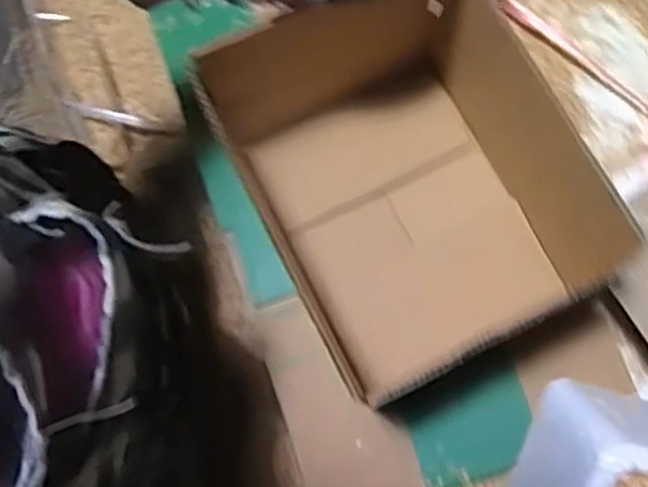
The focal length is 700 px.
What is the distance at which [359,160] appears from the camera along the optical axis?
2.005 feet

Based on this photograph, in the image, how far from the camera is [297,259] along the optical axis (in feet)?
1.96

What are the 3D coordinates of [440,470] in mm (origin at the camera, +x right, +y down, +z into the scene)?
(96, 180, 577)

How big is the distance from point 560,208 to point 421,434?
0.22 metres

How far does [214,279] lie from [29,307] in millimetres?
399

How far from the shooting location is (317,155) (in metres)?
0.61

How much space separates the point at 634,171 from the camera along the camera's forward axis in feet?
1.96

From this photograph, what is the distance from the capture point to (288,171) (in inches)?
24.00

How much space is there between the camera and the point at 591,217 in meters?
0.48

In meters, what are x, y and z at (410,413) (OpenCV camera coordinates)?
(0.073, 0.138, 0.588)

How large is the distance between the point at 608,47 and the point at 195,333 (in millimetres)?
469

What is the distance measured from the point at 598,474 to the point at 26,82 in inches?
60.45

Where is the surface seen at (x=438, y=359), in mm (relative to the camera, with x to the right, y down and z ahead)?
(94, 92, 568)

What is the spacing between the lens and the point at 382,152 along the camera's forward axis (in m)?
0.61

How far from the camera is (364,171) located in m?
0.61

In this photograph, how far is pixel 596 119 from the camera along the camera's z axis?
61.1 cm
